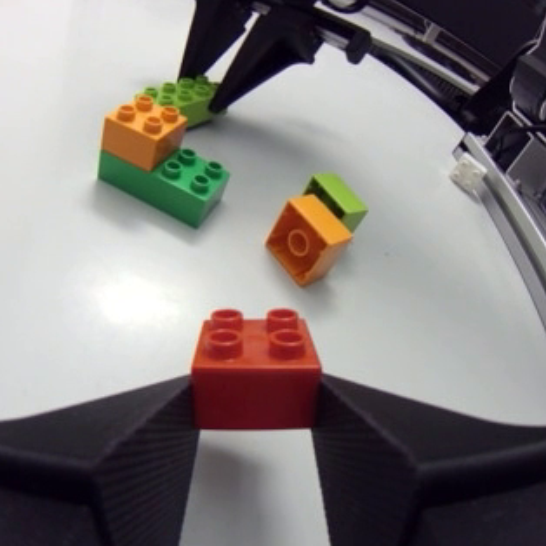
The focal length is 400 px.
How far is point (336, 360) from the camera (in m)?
0.17
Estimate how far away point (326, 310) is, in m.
0.19
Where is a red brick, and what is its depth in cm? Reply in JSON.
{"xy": [258, 364], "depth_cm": 9.8}
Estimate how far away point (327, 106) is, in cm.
37.8
